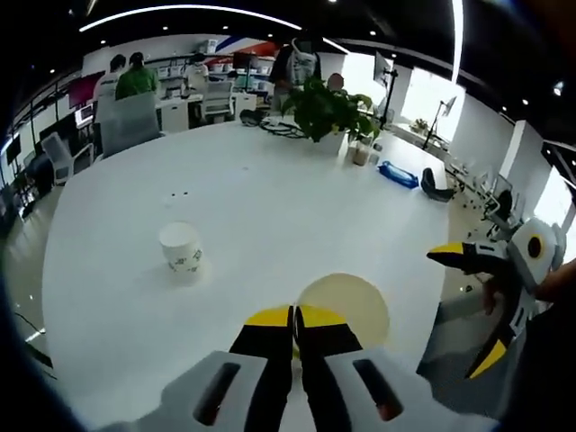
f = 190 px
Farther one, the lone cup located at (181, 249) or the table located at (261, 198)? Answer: the table
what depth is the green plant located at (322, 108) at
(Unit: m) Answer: about 0.565m
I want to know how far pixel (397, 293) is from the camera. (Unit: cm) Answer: about 28.4cm
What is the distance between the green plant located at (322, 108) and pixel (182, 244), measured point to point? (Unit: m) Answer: about 0.585m
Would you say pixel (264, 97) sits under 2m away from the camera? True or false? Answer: false
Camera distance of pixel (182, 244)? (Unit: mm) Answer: about 209mm
